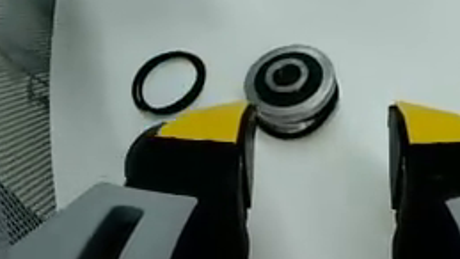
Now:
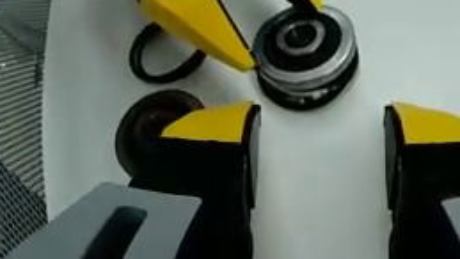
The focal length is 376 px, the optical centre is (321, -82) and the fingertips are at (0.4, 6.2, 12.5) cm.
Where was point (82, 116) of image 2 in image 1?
[89, 142]
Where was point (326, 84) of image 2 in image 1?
[311, 117]
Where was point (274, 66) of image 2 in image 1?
[263, 101]
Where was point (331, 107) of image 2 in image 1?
[315, 136]
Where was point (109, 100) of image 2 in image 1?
[114, 127]
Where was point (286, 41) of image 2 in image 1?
[274, 79]
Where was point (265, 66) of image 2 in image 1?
[255, 100]
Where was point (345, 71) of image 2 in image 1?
[327, 105]
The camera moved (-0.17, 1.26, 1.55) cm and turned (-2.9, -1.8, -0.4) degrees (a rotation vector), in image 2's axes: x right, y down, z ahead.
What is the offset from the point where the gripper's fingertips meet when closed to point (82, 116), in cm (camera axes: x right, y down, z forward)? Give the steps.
Match in image 1: (89, 142)
Lens distortion: too large to triangulate
Estimated depth ≈ 13.7 cm
Right of the camera ≈ -11.7 cm
Down from the camera ≈ 9.7 cm
From the fingertips = (right, down, depth) - fingertips = (-11.7, 9.7, 13.7) - (0.4, 6.2, 12.5) = (-12.1, 3.5, 1.2) cm
Would the fingertips close on that exact spot? no
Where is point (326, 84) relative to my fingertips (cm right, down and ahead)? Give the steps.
Match in image 1: (311, 117)
Lens distortion: too large to triangulate
Estimated depth ≈ 13.0 cm
Right of the camera ≈ 0.2 cm
Down from the camera ≈ 6.2 cm
From the fingertips = (right, down, depth) - fingertips = (0.2, 6.2, 13.0) - (0.4, 6.2, 12.5) = (-0.2, 0.0, 0.5) cm
Would the fingertips close on that exact spot? yes
